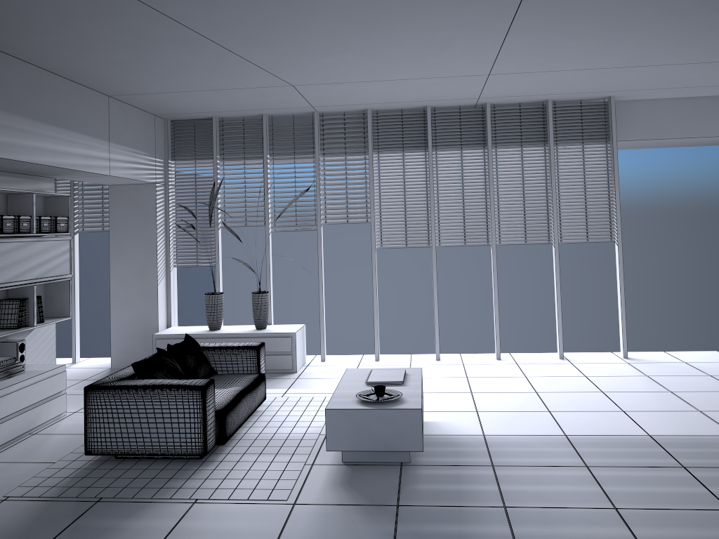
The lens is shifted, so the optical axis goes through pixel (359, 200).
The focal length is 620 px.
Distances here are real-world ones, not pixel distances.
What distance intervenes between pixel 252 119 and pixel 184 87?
173 cm

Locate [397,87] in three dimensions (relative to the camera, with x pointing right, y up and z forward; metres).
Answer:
(0.40, 1.19, 6.47)

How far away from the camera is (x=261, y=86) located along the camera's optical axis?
6.25 metres

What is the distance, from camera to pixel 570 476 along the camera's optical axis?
153 inches

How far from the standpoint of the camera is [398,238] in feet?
24.9

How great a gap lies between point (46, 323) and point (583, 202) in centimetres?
593

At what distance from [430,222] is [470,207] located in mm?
524

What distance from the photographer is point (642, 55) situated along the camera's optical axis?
553 centimetres

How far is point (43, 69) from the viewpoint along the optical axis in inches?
210

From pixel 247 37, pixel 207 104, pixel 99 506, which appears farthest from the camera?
pixel 207 104

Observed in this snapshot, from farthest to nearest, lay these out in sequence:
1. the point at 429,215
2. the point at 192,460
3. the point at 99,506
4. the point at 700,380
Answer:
the point at 429,215 → the point at 700,380 → the point at 192,460 → the point at 99,506

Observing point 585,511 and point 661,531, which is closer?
point 661,531

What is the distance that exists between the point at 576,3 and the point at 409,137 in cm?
362

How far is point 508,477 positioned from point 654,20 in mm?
3373

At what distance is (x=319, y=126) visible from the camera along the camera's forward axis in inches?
302

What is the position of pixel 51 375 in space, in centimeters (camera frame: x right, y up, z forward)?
(-268, -152, 538)

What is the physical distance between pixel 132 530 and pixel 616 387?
450cm

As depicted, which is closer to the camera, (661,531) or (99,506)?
(661,531)

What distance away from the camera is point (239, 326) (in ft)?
24.6

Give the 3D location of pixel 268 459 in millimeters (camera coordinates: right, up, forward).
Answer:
(-635, -1808, 4324)

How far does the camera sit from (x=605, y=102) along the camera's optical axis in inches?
292

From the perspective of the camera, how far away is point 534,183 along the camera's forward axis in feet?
24.4

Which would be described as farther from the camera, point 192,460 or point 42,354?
point 42,354
